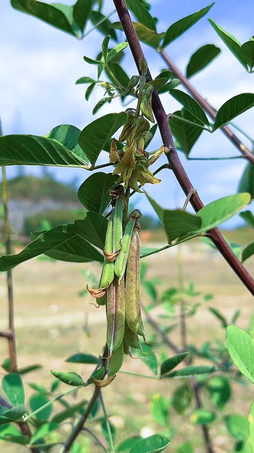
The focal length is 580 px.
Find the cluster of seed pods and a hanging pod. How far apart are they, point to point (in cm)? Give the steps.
Cluster of seed pods: at (121, 285), depth ≈ 22.6 cm
Hanging pod: at (133, 287), depth ≈ 22.5 cm
Difference in the image plane ≈ 0.5 cm
Depth difference = 22.6 − 22.5 = 0.1 cm
Total distance = √(difference in the image plane² + depth difference²) = √(0.5² + 0.1²) = 0.5 cm
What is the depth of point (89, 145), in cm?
22.9
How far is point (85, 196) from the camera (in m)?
0.243
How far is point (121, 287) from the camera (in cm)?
22.5
